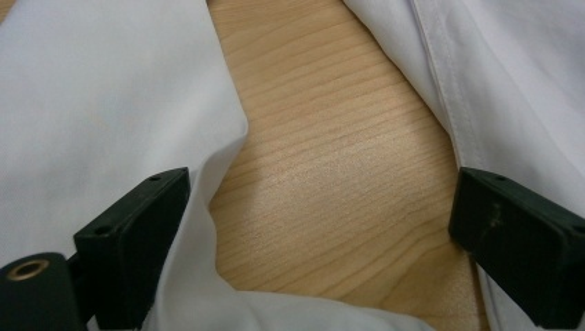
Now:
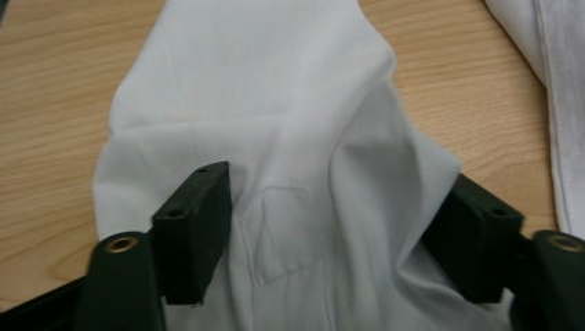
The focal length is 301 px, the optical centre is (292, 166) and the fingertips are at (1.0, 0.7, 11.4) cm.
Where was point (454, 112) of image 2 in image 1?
[358, 190]
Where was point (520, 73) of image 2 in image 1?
[425, 125]
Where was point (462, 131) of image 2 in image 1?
[370, 215]
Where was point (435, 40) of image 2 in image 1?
[327, 97]
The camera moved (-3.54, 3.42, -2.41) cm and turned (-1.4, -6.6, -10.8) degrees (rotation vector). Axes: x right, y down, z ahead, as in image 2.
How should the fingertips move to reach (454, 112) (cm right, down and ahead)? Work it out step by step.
Same point in image 1: (358, 190)
Lens distortion: small
Corrected for the turn = (358, 190) rotated by (1.4, 6.6, 10.8) degrees = (390, 199)
Disparity in y = 199 − 112 = 87 px
Pixels from centre = 199 − 166 = 33 px
Depth = (focal length × move down − pixels from centre × move ahead) ÷ disparity = (301 × 3.42 − 33 × (-2.41)) ÷ 87 = (1029.42 − (-79.53)) ÷ 87 = 1108.95 ÷ 87 = 12.7 cm
Right of the camera = (x − centre x) × depth ÷ focal length = (454 − 292) × 12.7 ÷ 301 = 6.8 cm
Down from the camera = (y − centre y) × depth ÷ focal length = (112 − 166) × 12.7 ÷ 301 = -2.3 cm
Offset = (right, down, depth) − fingertips = (6.8, -2.3, 12.7) − (1.0, 0.7, 11.4) = (5.8, -3.0, 1.3) cm
Between the fingers? no
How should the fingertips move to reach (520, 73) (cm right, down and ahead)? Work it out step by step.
Same point in image 1: (425, 125)
Lens distortion: small
Corrected for the turn = (425, 125) rotated by (1.4, 6.6, 10.8) degrees = (476, 145)
Disparity in y = 145 − 73 = 72 px
Pixels from centre = 145 − 166 = -21 px
Depth = (focal length × move down − pixels from centre × move ahead) ÷ disparity = (301 × 3.42 − (-21) × (-2.41)) ÷ 72 = (1029.42 − 50.61) ÷ 72 = 978.81 ÷ 72 = 13.6 cm
Right of the camera = (x − centre x) × depth ÷ focal length = (520 − 292) × 13.6 ÷ 301 = 10.3 cm
Down from the camera = (y − centre y) × depth ÷ focal length = (73 − 166) × 13.6 ÷ 301 = -4.2 cm
Offset = (right, down, depth) − fingertips = (10.3, -4.2, 13.6) − (1.0, 0.7, 11.4) = (9.3, -4.9, 2.2) cm
Between the fingers? no
